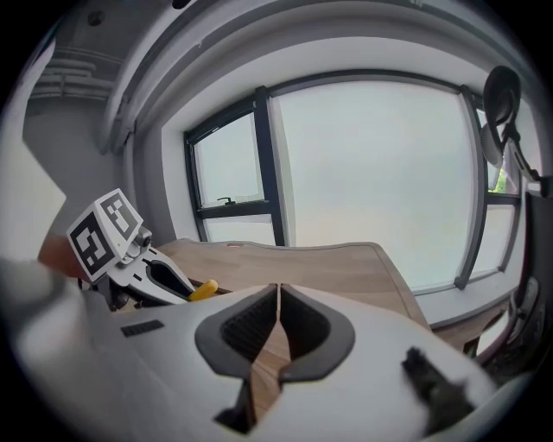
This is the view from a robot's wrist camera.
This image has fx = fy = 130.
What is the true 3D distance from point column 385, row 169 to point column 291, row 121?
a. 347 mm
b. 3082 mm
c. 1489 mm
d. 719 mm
d.

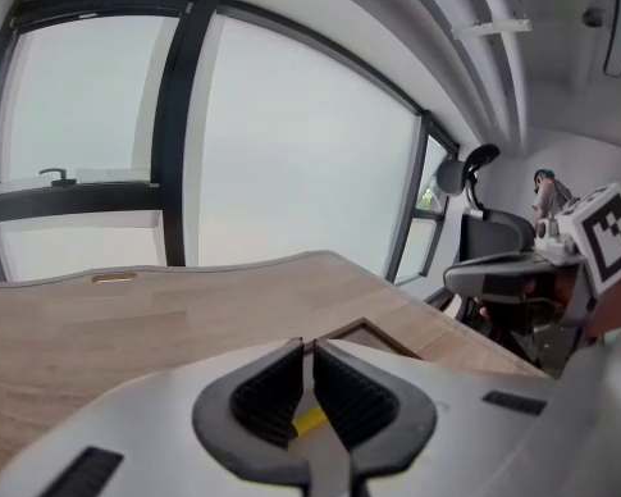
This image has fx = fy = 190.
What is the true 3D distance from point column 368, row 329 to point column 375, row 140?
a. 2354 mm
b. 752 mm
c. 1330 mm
c.

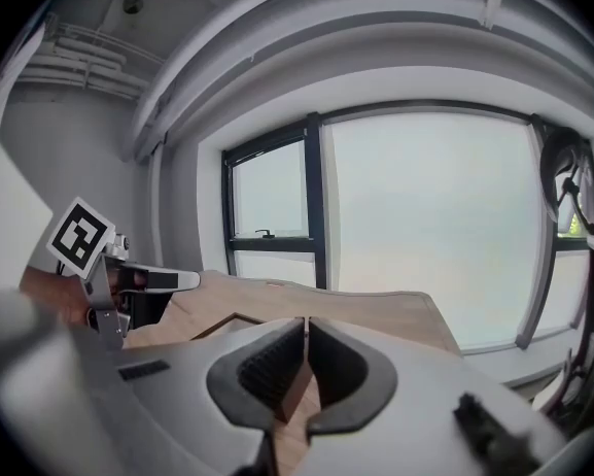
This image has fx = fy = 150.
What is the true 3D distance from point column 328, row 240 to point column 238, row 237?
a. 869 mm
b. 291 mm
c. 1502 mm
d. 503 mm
a.

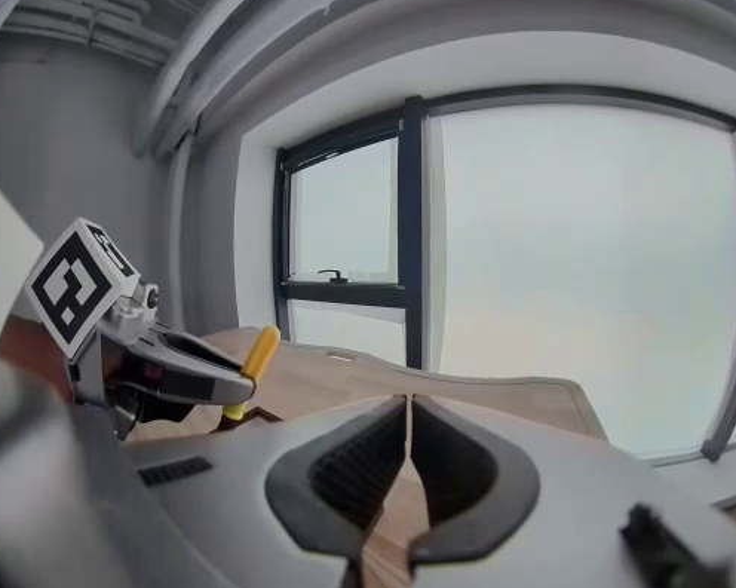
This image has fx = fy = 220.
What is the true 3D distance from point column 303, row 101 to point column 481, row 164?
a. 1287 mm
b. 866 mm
b.

